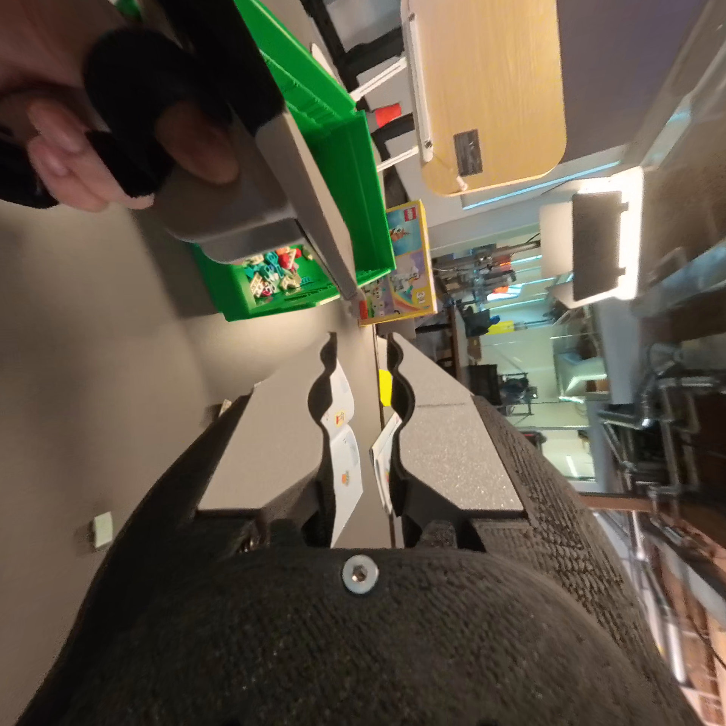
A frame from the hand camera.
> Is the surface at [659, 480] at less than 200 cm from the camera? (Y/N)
N.
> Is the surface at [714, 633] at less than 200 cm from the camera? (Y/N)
N.
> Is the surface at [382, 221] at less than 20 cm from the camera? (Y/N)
N.
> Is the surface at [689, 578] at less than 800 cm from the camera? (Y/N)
Y.
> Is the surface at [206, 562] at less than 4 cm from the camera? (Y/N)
N.
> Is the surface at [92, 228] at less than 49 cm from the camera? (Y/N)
Y.
